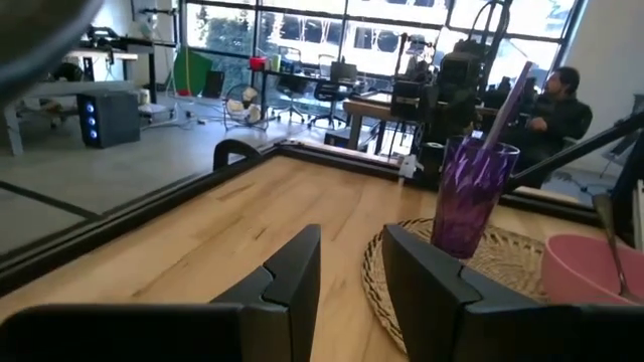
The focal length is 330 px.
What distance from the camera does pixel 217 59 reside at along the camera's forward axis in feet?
17.13

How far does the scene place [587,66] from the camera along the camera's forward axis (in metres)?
3.88

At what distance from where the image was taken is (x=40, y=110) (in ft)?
11.39

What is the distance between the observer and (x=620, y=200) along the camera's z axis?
622mm

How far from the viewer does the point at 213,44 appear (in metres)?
5.16

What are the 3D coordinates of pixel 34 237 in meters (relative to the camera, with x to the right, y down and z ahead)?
(-1.646, 0.303, 1.832)

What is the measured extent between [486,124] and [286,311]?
0.57 m

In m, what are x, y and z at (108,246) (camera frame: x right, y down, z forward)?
(-0.264, 0.076, 0.395)

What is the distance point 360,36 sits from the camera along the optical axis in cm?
459.5

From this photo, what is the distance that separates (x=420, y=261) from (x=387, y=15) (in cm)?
500.1

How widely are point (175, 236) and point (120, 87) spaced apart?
4.03 meters

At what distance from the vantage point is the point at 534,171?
650 mm

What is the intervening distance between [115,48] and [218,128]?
5.295 ft

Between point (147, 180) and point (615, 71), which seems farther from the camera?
point (615, 71)

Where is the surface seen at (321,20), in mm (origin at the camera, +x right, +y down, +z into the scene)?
(-40, -2362, 4670)

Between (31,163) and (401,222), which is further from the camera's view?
(31,163)

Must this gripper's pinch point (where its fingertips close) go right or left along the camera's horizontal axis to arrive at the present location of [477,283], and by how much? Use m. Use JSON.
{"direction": "right", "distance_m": 0.021}

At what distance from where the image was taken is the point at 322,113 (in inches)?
197.46

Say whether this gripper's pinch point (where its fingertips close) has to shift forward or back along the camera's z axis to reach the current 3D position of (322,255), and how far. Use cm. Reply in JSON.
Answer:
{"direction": "forward", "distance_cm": 33.0}

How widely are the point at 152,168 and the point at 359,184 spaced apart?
2890 mm

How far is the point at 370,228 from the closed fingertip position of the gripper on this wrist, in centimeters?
42.8

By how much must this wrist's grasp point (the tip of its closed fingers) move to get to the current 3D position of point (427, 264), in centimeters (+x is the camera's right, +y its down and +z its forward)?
(1.4, 0.0, -3.4)

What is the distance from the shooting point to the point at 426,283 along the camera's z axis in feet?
0.24

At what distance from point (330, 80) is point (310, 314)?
4863 mm

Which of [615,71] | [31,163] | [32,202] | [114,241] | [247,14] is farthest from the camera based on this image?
[247,14]

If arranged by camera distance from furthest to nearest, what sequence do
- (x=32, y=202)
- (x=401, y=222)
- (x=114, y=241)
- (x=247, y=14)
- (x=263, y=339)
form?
(x=247, y=14), (x=32, y=202), (x=401, y=222), (x=114, y=241), (x=263, y=339)
